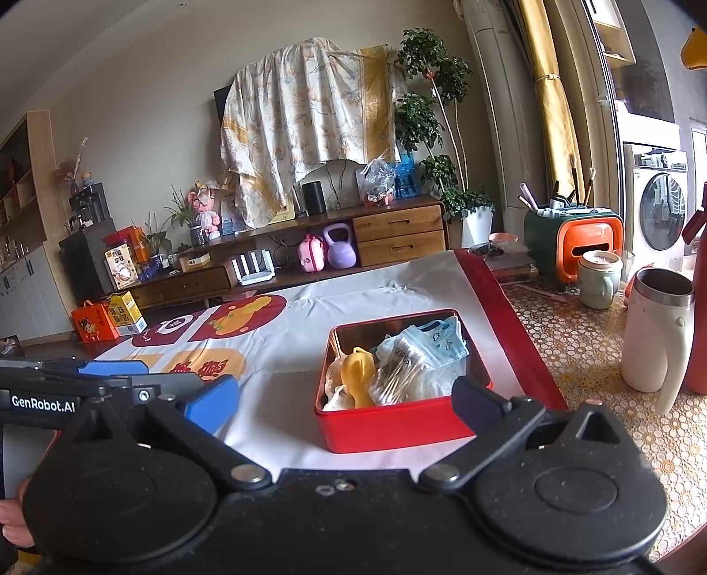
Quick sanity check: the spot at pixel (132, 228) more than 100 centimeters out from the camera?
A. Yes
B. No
A. Yes
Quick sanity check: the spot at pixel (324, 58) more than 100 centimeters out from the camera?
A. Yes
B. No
A. Yes
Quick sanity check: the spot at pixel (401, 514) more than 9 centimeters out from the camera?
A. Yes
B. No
B. No
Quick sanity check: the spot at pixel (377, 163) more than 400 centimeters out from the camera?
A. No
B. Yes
A. No
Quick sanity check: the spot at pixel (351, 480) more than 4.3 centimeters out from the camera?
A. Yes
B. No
A. Yes
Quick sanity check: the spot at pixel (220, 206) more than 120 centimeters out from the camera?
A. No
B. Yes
B. Yes
